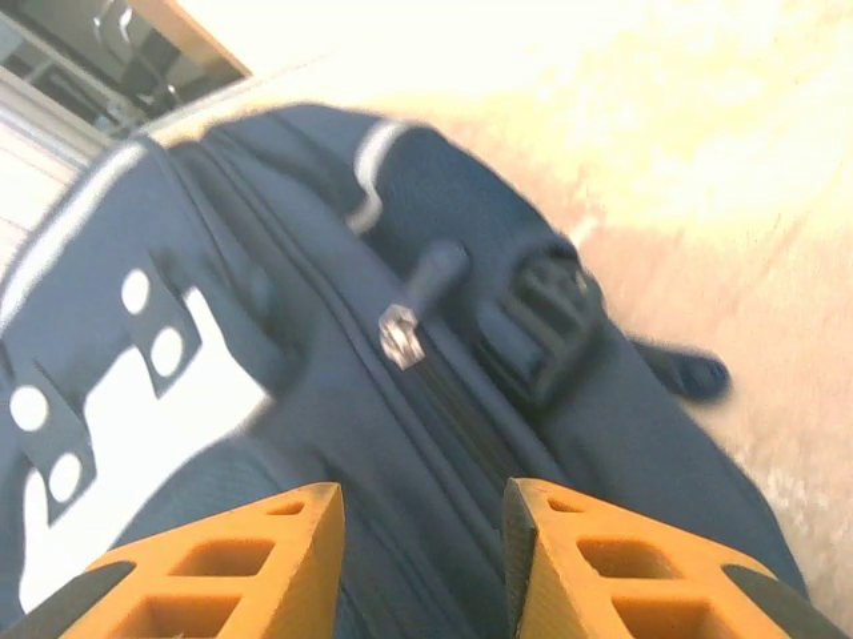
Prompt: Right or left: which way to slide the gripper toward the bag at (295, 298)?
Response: Left

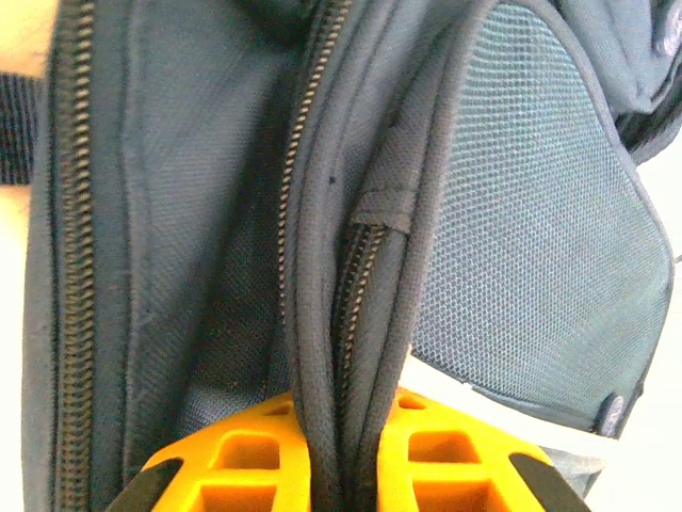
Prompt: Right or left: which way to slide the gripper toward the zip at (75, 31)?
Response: Left

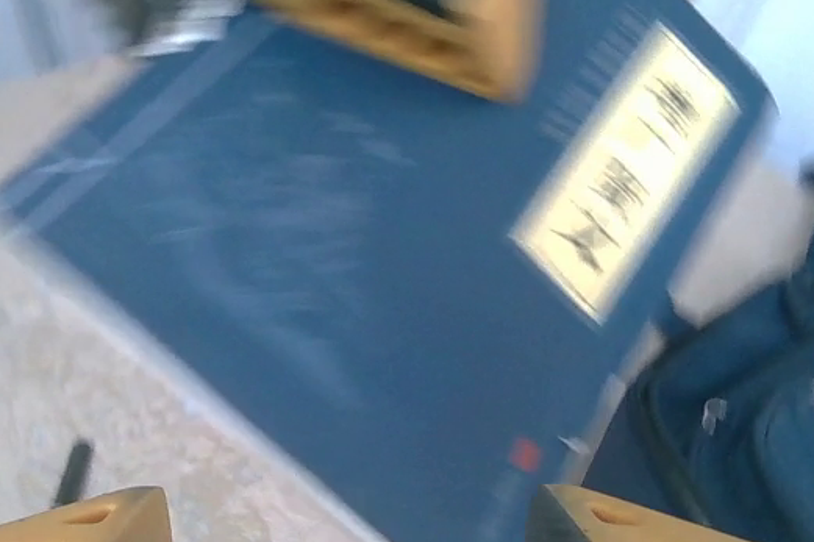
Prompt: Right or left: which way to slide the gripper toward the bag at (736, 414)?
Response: Right

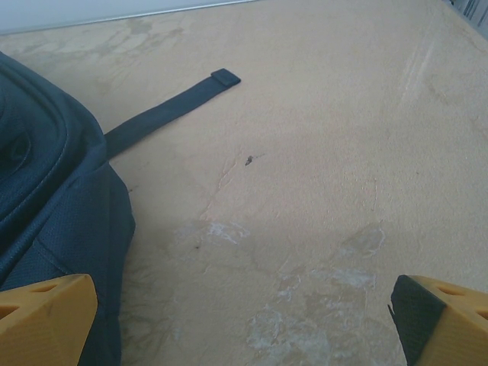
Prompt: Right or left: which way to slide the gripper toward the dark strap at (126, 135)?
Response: Left

